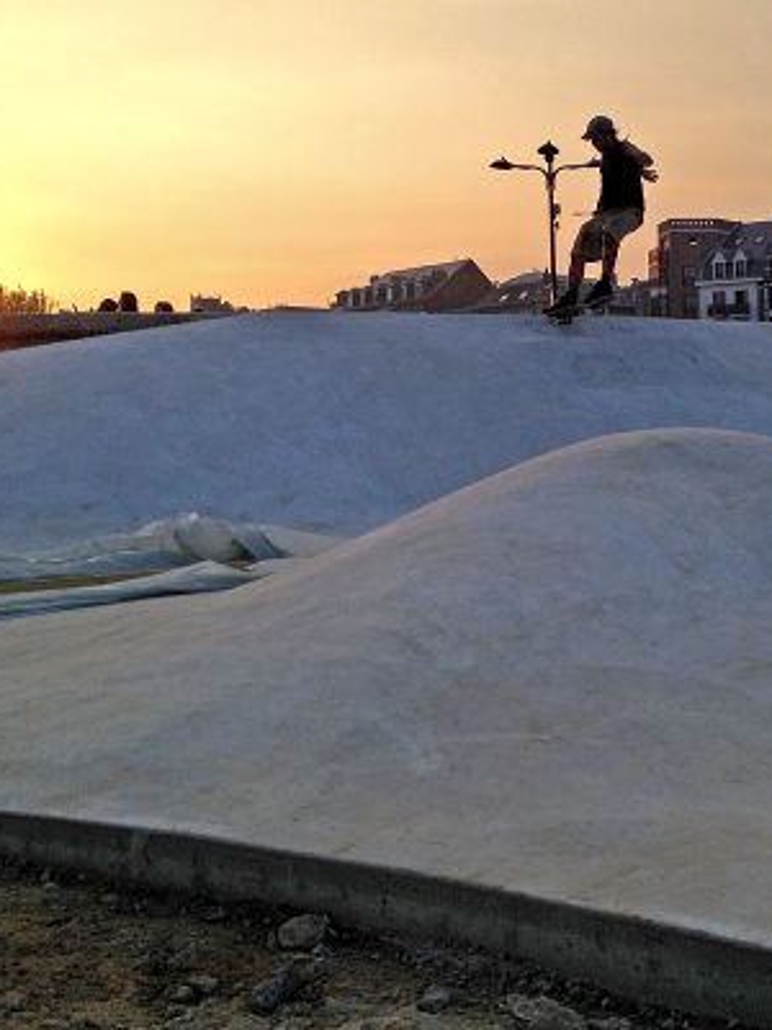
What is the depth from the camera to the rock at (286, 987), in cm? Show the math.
Opposite edges: (251, 1010), (314, 967)
Real span across the view: about 16.5 cm
Span in pixels = sqrt((314 - 251)^2 + (1010 - 967)^2) = 76 px
Focal length: about 1520 px
Depth = focal length * real span / span in pixels = 1520 * 16.5 / 76 = 330.0 cm
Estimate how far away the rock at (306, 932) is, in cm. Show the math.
Opposite edges: (276, 931), (329, 931)
Real span across the view: about 12.2 cm
Span in pixels = 329 - 276 = 53 px
Depth = focal length * real span / span in pixels = 1520 * 12.2 / 53 = 349.9 cm
